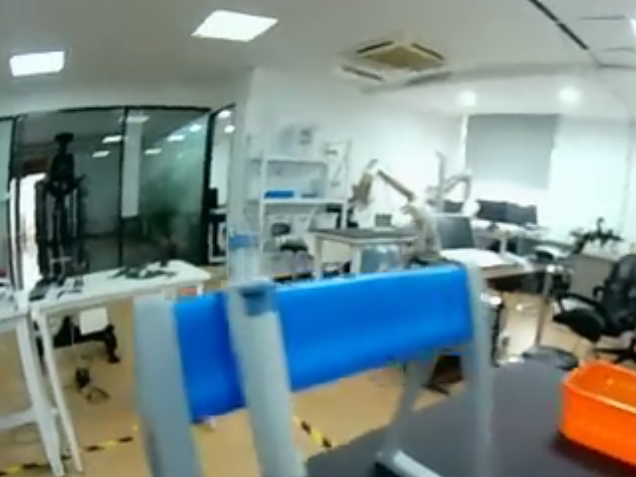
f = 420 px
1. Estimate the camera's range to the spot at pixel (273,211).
4833 millimetres
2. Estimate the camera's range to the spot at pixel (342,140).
5325 millimetres
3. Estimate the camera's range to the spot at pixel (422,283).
331 millimetres
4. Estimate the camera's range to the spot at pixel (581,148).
4710 millimetres
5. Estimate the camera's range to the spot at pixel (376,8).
3057 millimetres
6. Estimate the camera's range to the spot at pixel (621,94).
3448 millimetres
